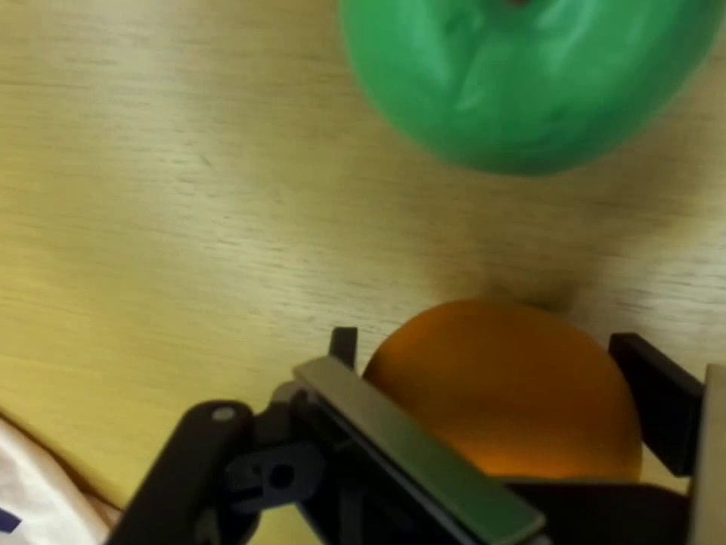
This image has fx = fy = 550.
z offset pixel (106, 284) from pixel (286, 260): 0.034 meters.
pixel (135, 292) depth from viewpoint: 0.242 meters.
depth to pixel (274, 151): 0.191 meters.
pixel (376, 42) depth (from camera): 0.100 meters.
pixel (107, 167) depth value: 0.215 meters.
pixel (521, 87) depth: 0.093 meters.
